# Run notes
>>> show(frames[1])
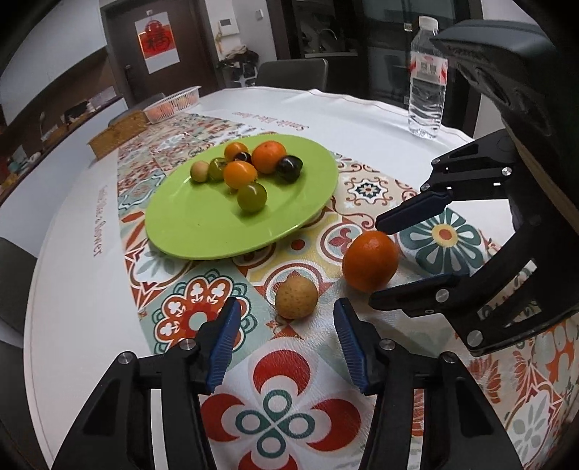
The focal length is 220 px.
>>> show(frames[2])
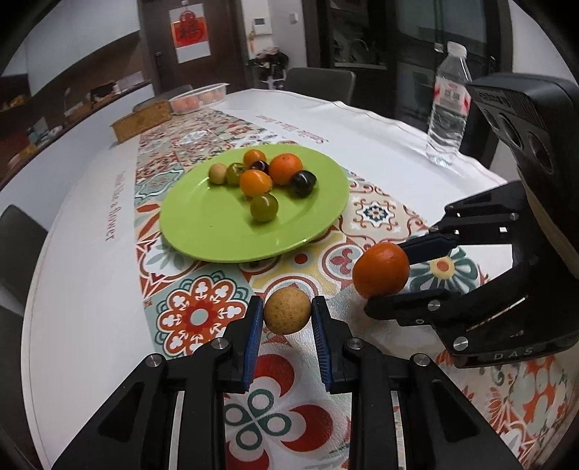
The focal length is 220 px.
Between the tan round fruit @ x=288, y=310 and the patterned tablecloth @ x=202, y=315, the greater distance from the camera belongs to the patterned tablecloth.
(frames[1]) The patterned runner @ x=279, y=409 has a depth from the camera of 105 millimeters.
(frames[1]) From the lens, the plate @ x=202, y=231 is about 197 millimeters away.
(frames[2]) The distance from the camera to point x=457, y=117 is 222 millimeters.
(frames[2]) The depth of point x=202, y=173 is 281 millimeters.
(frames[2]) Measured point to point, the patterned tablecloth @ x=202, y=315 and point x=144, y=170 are 381 millimeters apart.
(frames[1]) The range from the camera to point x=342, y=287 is 151 millimeters.
